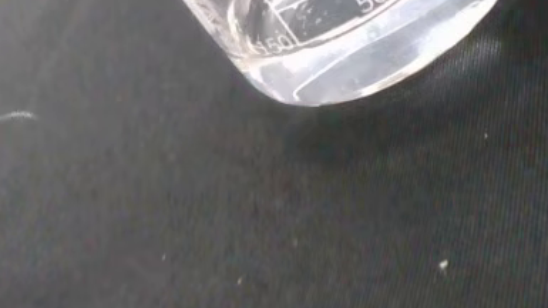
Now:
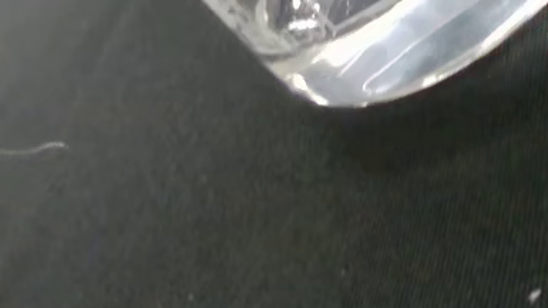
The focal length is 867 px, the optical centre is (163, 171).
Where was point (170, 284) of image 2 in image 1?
[144, 245]
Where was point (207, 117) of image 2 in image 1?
[172, 102]
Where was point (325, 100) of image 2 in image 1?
[282, 98]
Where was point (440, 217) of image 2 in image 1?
[374, 202]
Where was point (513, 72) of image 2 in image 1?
[434, 90]
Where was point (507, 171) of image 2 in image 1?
[427, 169]
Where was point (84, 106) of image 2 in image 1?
[49, 80]
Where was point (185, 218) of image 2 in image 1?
[156, 190]
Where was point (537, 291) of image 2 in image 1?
[445, 262]
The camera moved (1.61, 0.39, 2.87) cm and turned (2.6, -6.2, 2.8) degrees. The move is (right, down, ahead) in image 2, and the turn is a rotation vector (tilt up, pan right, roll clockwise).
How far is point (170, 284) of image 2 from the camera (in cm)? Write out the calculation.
In image 1: (144, 245)
Lens distortion: small
Corrected for the turn = (144, 245) rotated by (-2.6, 6.2, -2.8) degrees = (243, 284)
Disparity in x = 243 - 170 = 73 px
Pixels from centre = 243 - 163 = 80 px
Depth = (focal length · move right - pixels from centre · move ahead) / disparity = (867 · 1.61 - 80 · 2.87) / 73 = (1395.87 - 229.6) / 73 = 1166.27 / 73 = 16.0 cm
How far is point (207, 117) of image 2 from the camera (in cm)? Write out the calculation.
In image 1: (172, 102)
Lens distortion: small
Corrected for the turn = (172, 102) rotated by (-2.6, 6.2, -2.8) degrees = (264, 139)
Disparity in x = 264 - 207 = 57 px
Pixels from centre = 264 - 163 = 101 px
Depth = (focal length · move right - pixels from centre · move ahead) / disparity = (867 · 1.61 - 101 · 2.87) / 57 = (1395.87 - 289.87) / 57 = 1106 / 57 = 19.4 cm
